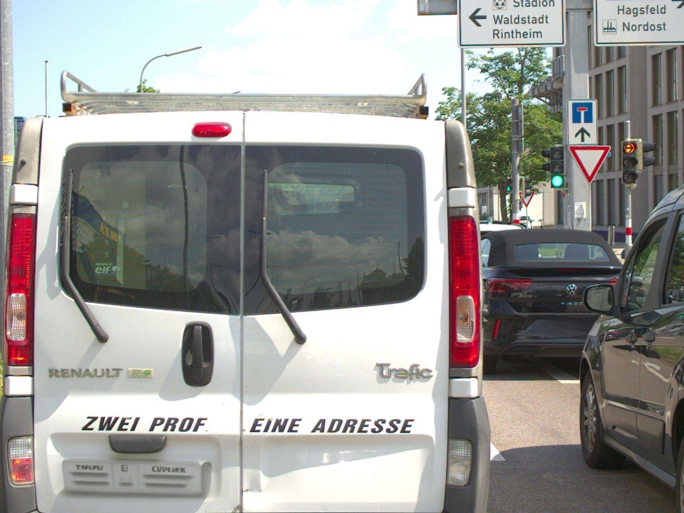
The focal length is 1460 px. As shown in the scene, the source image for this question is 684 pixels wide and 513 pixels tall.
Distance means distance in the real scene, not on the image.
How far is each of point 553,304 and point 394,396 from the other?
376 inches

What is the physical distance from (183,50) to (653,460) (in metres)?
60.4

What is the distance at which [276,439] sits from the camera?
17.1 feet

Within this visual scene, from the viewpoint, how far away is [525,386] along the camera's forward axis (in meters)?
14.4

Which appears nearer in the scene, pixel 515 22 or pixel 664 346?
pixel 664 346

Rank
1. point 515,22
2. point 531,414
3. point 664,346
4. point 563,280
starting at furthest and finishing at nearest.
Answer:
point 515,22 → point 563,280 → point 531,414 → point 664,346

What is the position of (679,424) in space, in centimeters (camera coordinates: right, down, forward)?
(164, 81, 716)

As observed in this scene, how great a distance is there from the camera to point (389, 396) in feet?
17.3

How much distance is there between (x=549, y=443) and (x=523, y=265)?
4.58m

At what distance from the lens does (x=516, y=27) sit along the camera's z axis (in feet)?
93.1

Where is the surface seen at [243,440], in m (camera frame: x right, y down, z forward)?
(-0.35, 0.65, 5.23)

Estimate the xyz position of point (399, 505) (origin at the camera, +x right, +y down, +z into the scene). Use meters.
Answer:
(0.21, 0.88, 5.24)

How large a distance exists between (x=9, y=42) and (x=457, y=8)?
16.6 metres

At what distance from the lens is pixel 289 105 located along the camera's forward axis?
5.48 metres

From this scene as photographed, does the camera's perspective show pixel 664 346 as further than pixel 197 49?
No

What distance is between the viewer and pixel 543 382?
14755 mm

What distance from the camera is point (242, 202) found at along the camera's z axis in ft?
17.3

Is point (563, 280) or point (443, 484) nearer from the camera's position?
point (443, 484)

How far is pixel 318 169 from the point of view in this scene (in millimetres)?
5217

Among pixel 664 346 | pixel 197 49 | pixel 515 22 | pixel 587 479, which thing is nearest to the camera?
pixel 664 346

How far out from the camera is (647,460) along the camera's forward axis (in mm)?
8079

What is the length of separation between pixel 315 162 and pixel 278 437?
3.22ft

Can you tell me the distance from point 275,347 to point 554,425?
21.8 ft
